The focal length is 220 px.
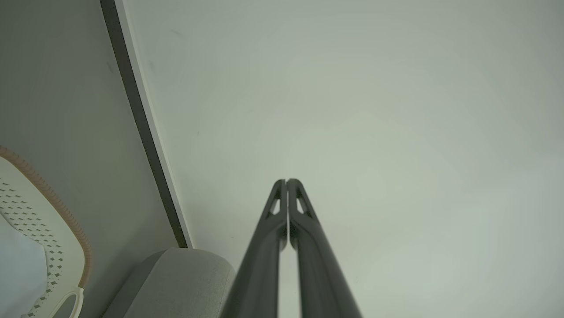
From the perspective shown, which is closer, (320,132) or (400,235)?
(320,132)

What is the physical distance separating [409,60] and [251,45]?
16.74 inches

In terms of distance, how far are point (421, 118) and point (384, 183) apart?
0.245 meters

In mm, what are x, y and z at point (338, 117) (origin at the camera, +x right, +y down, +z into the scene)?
(167, -156, 653)

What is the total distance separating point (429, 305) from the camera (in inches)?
44.29

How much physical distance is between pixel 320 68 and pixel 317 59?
0.99 inches

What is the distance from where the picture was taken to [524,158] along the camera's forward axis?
0.684 meters

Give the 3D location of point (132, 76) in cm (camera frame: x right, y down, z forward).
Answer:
(-42.9, -26.4, 59.9)

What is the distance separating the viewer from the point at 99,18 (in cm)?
51.9

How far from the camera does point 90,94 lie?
51.3 cm

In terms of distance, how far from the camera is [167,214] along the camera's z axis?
86.2 cm

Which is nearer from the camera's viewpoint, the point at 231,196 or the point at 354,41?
the point at 354,41

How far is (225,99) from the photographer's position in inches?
25.02

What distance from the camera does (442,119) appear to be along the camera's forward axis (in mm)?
643

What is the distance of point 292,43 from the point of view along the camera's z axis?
56.0 cm

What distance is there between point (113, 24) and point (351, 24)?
0.616 meters

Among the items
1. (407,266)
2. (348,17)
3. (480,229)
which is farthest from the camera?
(407,266)

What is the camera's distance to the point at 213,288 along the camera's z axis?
0.602 meters

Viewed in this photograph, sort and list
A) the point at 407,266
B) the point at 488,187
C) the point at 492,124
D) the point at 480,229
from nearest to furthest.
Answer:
the point at 492,124
the point at 488,187
the point at 480,229
the point at 407,266

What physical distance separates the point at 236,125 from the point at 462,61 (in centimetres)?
65.8

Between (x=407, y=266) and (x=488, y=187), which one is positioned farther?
(x=407, y=266)

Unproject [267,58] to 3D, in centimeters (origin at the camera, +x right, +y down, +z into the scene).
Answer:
(-4.2, -29.8, 57.8)

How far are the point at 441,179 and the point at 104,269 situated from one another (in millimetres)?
1081
